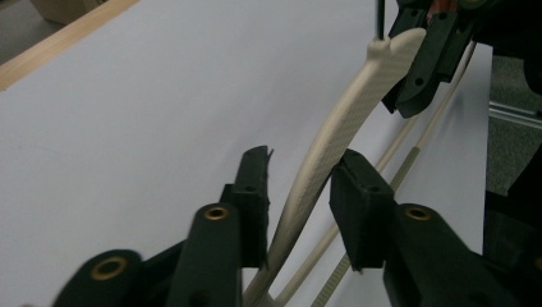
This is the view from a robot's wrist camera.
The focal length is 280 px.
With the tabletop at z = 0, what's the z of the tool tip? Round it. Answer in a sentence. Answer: The fingertips are 0.11 metres off the tabletop.
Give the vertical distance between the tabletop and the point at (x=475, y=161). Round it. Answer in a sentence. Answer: The point at (x=475, y=161) is 0.00 metres above the tabletop.
